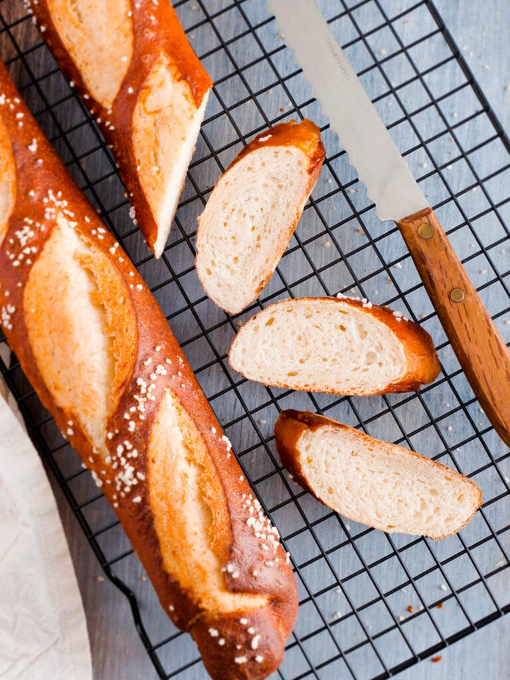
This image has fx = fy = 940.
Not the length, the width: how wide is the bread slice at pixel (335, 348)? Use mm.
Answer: I'd say 49 millimeters.
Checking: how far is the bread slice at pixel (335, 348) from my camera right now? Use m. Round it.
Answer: Somewhere near 0.49 meters.
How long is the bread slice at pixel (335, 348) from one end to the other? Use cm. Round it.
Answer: 10 centimeters or so.
